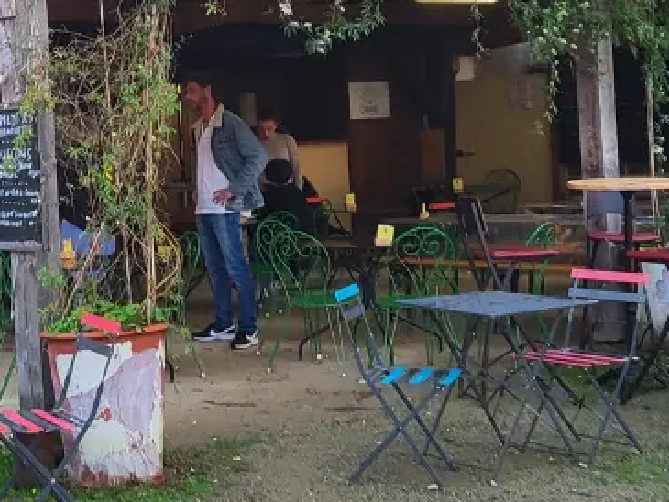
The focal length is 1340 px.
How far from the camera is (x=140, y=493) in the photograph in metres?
4.90

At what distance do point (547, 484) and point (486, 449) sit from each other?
1.69 ft

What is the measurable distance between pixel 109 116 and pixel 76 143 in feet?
0.65

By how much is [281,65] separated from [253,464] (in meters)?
8.41

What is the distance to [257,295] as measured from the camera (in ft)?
28.3

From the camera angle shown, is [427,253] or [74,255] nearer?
[74,255]

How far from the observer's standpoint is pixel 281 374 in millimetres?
7306

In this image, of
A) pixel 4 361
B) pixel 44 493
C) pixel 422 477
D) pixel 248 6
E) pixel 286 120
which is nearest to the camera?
pixel 44 493

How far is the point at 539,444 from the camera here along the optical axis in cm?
577

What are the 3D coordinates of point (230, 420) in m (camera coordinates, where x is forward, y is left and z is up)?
(6.20, 0.48, -0.78)

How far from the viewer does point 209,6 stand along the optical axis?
678 cm

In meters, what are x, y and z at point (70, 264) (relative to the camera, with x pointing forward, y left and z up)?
(5.15, 1.02, -0.06)

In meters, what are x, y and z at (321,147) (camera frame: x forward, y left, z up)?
(13.61, 0.14, 1.04)

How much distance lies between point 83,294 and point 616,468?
2.16m

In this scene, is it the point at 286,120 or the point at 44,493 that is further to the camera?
the point at 286,120

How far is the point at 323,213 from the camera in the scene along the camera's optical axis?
36.0 feet

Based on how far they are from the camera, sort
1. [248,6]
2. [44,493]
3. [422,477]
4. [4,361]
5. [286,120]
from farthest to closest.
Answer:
[286,120], [248,6], [4,361], [422,477], [44,493]

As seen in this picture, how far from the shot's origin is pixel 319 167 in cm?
1365

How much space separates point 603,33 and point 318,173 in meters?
6.10

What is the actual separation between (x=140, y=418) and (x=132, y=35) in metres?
1.51

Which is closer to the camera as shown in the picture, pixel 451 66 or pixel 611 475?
pixel 611 475

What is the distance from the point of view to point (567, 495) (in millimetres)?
5068

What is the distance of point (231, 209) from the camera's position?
7.85 m
